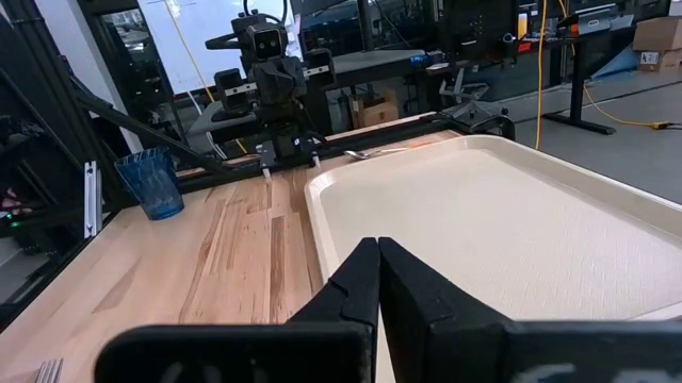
Query: How far does the camera sit from the tray?
Result: 39.9 centimetres.
Query: Compute the real length of the cup.
Result: 12.2 centimetres.
Query: How far does the cup lie from the point of view of this shot?
Result: 59.5 centimetres.
